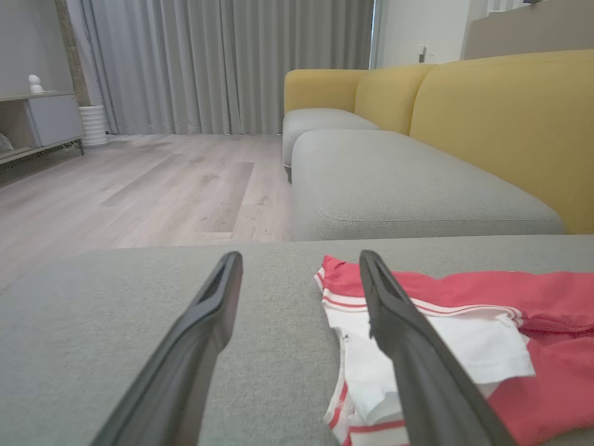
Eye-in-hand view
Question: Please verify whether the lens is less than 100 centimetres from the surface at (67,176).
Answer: nope

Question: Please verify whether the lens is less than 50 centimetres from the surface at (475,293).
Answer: yep

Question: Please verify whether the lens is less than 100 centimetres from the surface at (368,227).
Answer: yep

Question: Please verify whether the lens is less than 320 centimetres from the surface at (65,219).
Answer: yep

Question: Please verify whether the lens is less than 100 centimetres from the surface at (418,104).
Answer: nope

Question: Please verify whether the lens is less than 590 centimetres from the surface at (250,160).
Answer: yep

